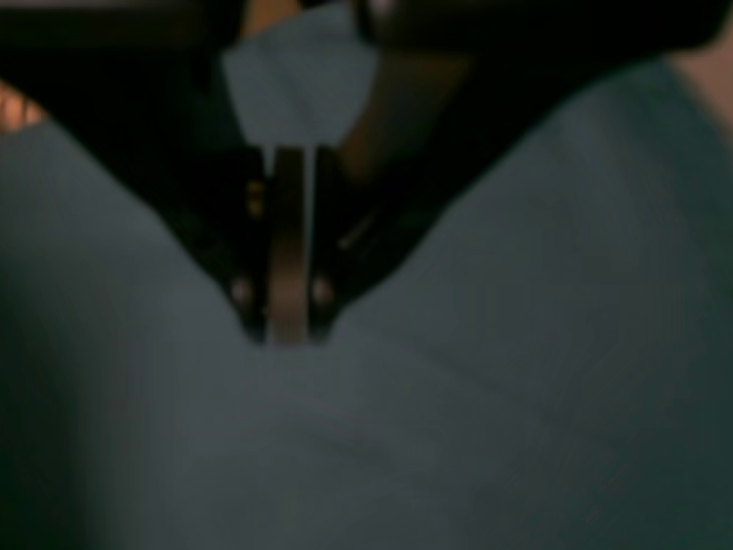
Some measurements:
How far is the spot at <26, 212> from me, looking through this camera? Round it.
Roughly 5 in.

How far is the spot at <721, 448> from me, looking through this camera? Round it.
Roughly 8 in.

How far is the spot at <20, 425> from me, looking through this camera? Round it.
Roughly 5 in.

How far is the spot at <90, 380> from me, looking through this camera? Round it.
Roughly 5 in.

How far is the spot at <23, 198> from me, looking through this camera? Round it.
Roughly 5 in.

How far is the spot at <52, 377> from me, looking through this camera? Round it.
Roughly 5 in.

